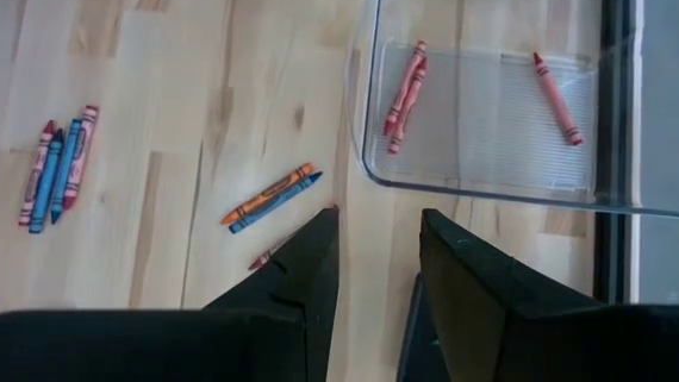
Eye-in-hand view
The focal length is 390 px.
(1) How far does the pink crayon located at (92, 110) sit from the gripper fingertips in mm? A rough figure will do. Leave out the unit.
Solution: 334
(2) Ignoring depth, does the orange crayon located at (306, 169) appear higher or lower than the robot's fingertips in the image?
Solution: higher
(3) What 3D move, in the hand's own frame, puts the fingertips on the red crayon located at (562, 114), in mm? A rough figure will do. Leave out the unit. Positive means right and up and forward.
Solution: [185, -24, 250]
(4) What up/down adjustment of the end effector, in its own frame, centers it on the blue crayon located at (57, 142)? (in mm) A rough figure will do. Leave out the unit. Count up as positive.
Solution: -42
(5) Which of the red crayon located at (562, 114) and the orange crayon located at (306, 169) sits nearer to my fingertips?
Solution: orange crayon
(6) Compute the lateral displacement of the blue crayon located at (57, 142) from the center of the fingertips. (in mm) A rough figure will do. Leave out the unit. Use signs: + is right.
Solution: -263
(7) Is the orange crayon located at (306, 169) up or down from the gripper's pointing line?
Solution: down
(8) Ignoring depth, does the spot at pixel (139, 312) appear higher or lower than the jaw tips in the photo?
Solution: lower
